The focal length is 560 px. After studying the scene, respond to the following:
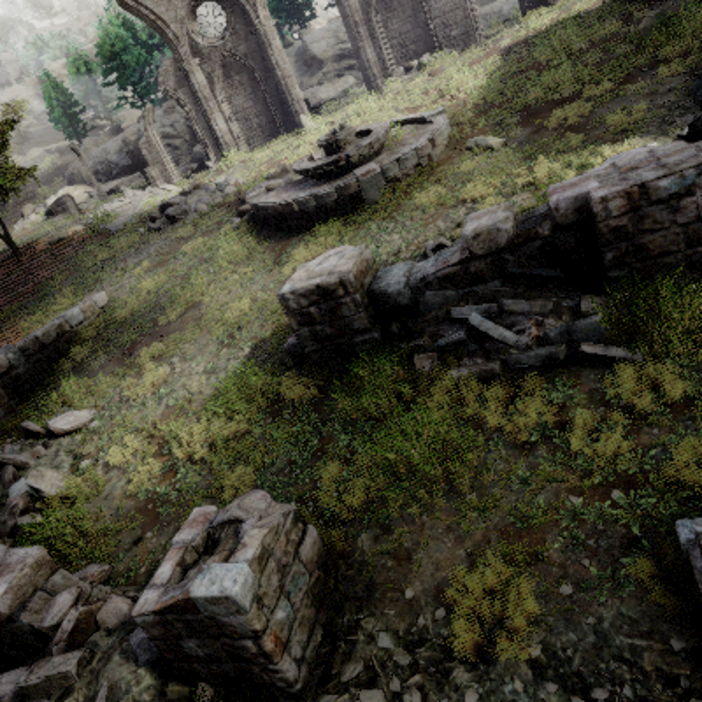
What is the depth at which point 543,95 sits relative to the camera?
14877 mm

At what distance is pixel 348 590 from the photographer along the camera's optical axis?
5.91 meters

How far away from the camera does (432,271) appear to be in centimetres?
847

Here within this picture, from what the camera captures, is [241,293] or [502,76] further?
[502,76]

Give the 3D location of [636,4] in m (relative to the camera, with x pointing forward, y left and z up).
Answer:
(17.48, -8.72, 10.65)

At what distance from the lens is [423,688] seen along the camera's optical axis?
4.84 metres

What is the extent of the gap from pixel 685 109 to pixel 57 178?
62.7 m

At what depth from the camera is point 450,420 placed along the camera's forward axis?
6858mm

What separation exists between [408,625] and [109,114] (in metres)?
72.2

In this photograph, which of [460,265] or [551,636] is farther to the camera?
[460,265]

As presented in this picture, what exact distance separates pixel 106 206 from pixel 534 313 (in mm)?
26495

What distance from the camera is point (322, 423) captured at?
8388 millimetres

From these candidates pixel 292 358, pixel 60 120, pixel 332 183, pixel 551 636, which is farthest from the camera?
pixel 60 120

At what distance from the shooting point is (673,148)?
7.46 metres

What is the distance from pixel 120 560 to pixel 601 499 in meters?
6.30

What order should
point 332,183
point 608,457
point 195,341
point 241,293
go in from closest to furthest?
1. point 608,457
2. point 195,341
3. point 241,293
4. point 332,183

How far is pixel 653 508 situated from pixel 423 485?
2356 mm

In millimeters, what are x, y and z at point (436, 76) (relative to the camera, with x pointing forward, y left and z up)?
(21916, -3278, 10709)

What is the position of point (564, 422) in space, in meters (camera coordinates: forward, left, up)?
(6.56, -2.44, -0.81)

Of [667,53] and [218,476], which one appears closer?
[218,476]

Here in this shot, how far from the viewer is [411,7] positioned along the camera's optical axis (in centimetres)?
2438

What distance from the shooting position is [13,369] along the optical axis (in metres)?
14.1

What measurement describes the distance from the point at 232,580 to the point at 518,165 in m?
10.8
